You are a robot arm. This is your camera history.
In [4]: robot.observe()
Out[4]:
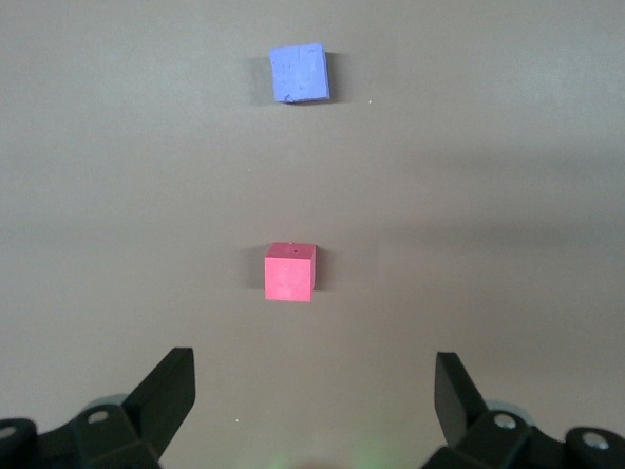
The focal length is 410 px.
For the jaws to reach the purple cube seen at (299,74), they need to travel 4 centimetres to the left, 20 centimetres up and 32 centimetres forward.
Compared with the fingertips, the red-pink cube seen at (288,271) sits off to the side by 6 centimetres to the left.
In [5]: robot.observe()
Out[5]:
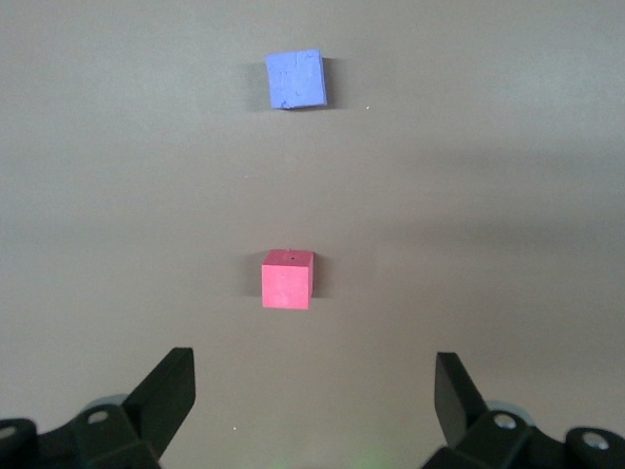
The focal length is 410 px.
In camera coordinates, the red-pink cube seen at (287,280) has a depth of 52 centimetres.
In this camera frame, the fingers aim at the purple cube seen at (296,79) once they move up.
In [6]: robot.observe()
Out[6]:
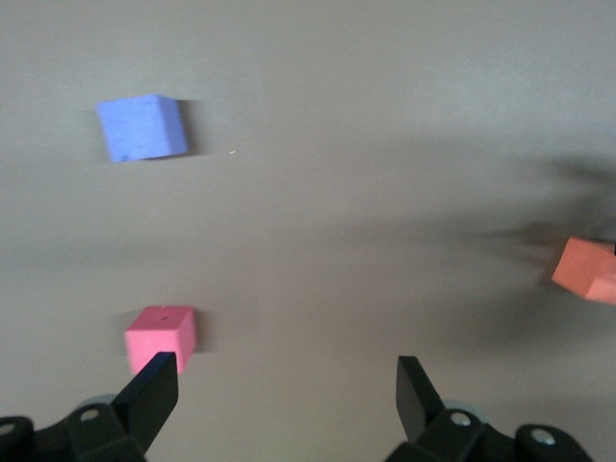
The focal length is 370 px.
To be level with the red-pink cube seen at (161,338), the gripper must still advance 26 centimetres.
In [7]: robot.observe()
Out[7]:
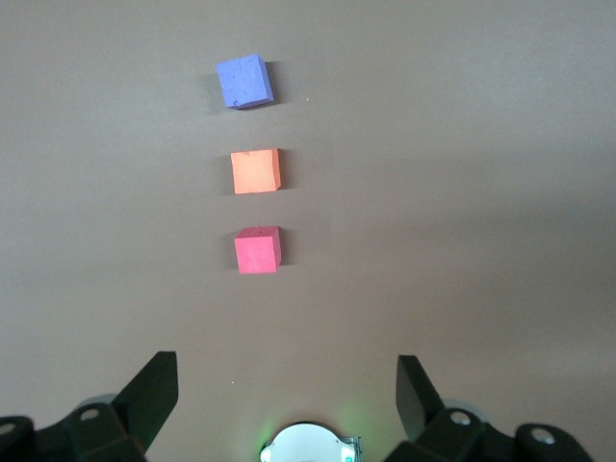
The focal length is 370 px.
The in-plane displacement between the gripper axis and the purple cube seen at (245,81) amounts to 8 centimetres to the left and 24 centimetres up.
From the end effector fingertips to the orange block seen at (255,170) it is 41 centimetres.
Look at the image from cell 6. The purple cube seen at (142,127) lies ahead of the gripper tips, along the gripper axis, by 22 centimetres.
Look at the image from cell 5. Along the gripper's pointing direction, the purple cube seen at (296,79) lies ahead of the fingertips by 31 centimetres.
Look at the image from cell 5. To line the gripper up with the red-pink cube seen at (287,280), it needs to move 6 centimetres to the left.
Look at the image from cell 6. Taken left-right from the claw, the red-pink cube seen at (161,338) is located 16 centimetres to the left.
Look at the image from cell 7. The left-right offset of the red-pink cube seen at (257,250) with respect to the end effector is 7 centimetres to the left.
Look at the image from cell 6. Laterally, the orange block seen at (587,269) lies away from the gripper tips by 34 centimetres to the right.
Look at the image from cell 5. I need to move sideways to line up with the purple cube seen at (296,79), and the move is 4 centimetres to the left.
